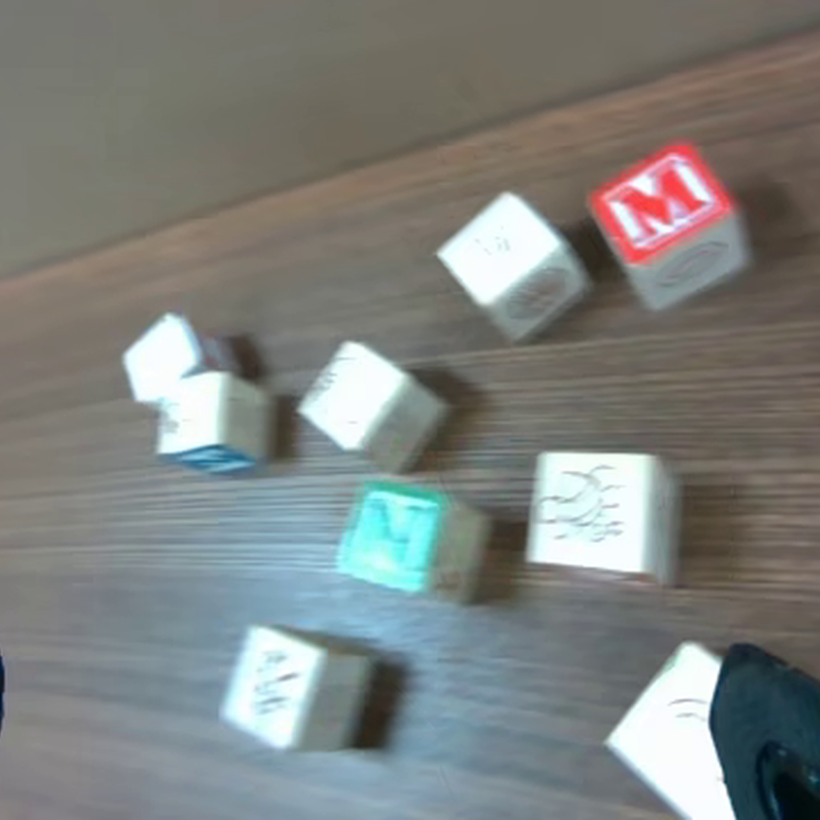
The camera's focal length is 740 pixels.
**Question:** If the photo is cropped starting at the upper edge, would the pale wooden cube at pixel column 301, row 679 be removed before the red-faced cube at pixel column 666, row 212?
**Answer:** no

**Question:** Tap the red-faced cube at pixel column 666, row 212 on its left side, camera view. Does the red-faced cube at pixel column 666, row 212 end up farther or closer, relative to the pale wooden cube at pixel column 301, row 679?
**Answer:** farther

